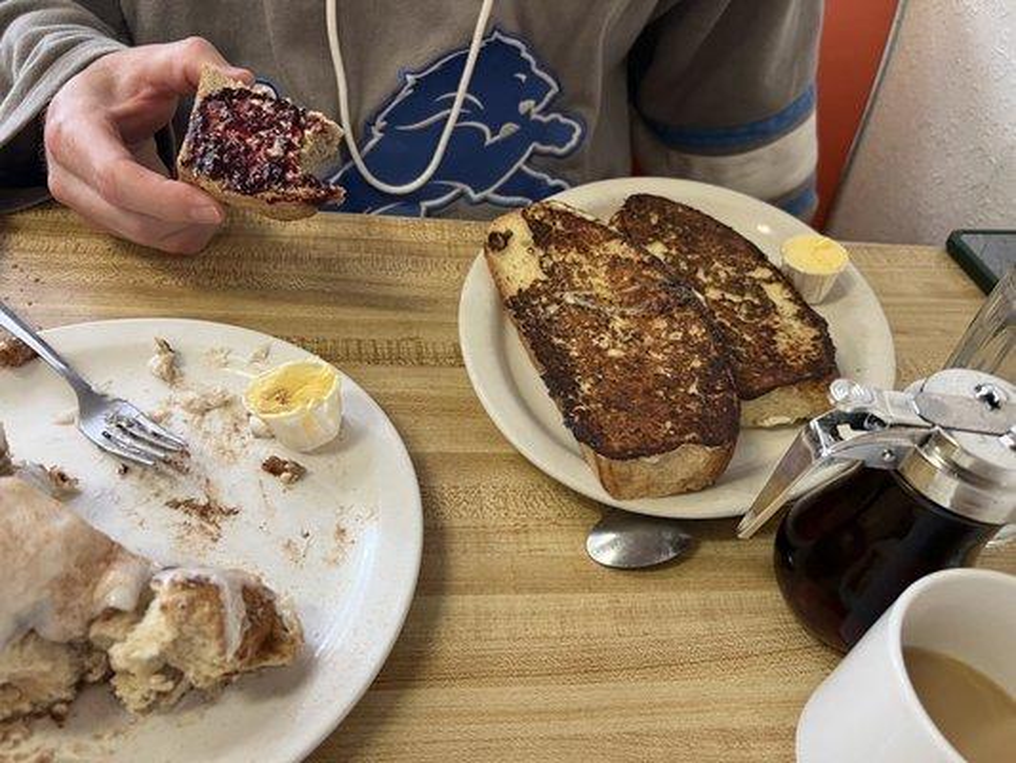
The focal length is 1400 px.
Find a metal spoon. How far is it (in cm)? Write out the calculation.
Pixel: (635, 540)
Edges: (586, 540), (692, 540)
Apparent size = 692 - 586 = 106 px
Real size ≈ 5.3 cm
Distance = focal length * real size / apparent size = 1400 * 5.3 / 106 = 70.0 cm
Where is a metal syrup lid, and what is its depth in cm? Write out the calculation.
Pixel: (967, 453)
Edges: (959, 369), (975, 519)
Apparent size = sqrt((975 - 959)^2 + (519 - 369)^2) = 151 px
Real size ≈ 6.3 cm
Distance = focal length * real size / apparent size = 1400 * 6.3 / 151 = 58.4 cm
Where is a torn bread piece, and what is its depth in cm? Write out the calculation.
Pixel: (258, 149)
Edges: (191, 113), (342, 195)
Apparent size = sqrt((342 - 191)^2 + (195 - 113)^2) = 172 px
Real size ≈ 9.4 cm
Distance = focal length * real size / apparent size = 1400 * 9.4 / 172 = 76.5 cm
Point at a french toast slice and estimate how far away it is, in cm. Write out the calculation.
Pixel: (618, 351)
Edges: (523, 210), (706, 485)
Apparent size = sqrt((706 - 523)^2 + (485 - 210)^2) = 330 px
Real size ≈ 18.0 cm
Distance = focal length * real size / apparent size = 1400 * 18.0 / 330 = 76.4 cm
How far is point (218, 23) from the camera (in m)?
0.868
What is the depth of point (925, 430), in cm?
58.6
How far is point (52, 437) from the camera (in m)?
0.697
